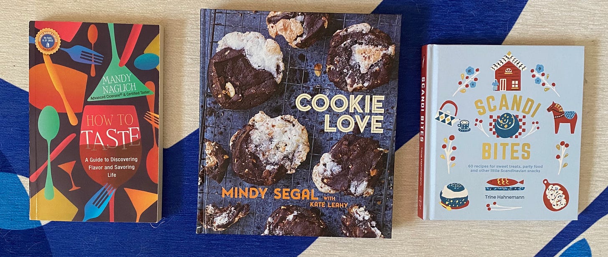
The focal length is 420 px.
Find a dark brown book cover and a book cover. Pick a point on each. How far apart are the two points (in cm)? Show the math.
Dark brown book cover: pixel (95, 122), depth ≈ 44.8 cm
Book cover: pixel (297, 122), depth ≈ 44.8 cm
Difference in the image plane ≈ 21.4 cm
Depth difference = 44.8 − 44.8 = 0.0 cm
Straight-line distance = √(difference in the image plane² + depth difference²) = √(21.4² + 0.0²) = 21.4 cm
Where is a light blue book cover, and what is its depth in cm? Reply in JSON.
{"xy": [500, 133], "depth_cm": 44.3}
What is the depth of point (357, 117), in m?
0.448
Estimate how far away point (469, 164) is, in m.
0.446
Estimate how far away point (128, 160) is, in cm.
45.0
